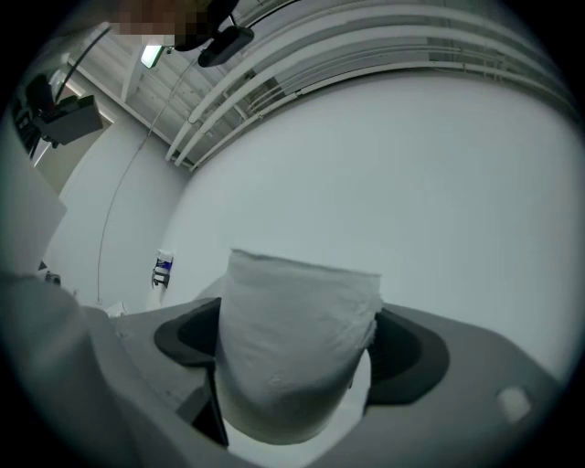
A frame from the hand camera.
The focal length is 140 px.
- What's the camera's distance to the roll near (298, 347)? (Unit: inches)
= 2.7
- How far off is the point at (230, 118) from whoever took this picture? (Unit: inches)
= 58.7
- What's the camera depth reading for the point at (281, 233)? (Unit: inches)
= 16.0
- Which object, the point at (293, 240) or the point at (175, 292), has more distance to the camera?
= point at (175, 292)
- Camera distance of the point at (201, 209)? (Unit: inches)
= 34.0
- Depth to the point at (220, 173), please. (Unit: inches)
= 39.7
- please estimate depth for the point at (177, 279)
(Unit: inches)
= 25.6
